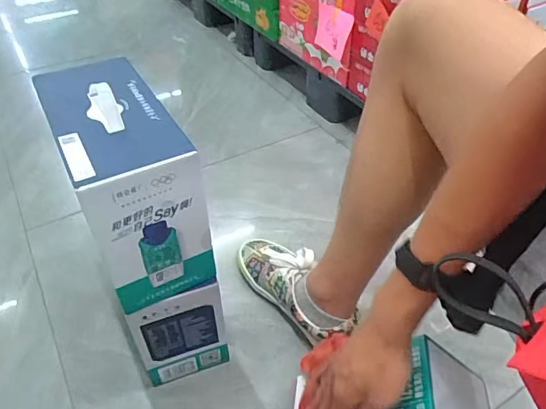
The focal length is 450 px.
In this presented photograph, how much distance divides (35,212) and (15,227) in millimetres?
51

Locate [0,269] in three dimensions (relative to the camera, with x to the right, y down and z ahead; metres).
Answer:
(-0.540, 0.128, 0.893)

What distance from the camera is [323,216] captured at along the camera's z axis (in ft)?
3.218

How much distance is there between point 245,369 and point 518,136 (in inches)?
21.16

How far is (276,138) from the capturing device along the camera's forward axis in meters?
1.201

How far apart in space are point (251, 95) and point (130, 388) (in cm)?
91.1

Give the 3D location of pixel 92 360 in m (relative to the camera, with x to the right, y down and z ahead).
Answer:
(-0.298, 0.257, 0.744)

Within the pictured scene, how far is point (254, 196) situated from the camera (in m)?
1.035

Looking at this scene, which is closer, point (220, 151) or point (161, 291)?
point (161, 291)

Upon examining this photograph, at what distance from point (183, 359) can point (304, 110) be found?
809mm

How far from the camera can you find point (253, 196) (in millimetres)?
1038

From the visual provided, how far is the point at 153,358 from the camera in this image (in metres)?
0.664

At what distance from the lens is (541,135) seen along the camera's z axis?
373 mm

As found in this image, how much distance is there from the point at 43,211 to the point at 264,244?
0.509m

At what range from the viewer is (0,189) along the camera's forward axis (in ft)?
3.743

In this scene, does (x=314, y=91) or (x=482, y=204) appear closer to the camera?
(x=482, y=204)

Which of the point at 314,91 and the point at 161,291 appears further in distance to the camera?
the point at 314,91

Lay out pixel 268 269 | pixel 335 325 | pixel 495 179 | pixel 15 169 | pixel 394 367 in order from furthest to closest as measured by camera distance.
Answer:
pixel 15 169 → pixel 268 269 → pixel 335 325 → pixel 394 367 → pixel 495 179

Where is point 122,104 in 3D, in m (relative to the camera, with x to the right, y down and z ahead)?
(-0.183, -0.122, 0.549)

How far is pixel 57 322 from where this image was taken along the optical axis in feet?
2.579

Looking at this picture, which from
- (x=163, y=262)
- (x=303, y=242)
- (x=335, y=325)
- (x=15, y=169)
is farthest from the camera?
(x=15, y=169)

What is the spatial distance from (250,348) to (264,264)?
0.483 ft

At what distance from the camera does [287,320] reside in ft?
2.591
